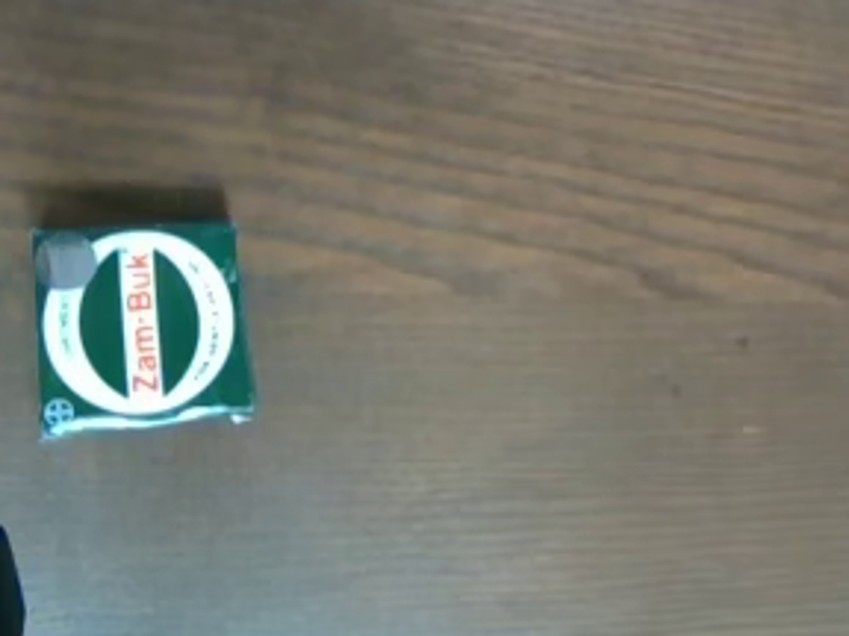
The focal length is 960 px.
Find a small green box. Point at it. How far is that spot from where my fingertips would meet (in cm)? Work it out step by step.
Where the fingertips would meet: at (458, 579), depth ≈ 9.5 cm
Small green box: at (142, 325), depth ≈ 29.4 cm
Forward = object depth − fingertip depth = 29.4 − 9.5 = 19.9 cm
Right of the fingertips ≈ -9.9 cm
Down from the fingertips ≈ -0.8 cm
Straight-line distance = √(forward² + right² + down²) = √(19.9² + (-9.9)² + (-0.8)²) = 22.2 cm
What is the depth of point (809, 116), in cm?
42.7
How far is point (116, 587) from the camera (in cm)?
30.1
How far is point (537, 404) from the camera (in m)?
0.36
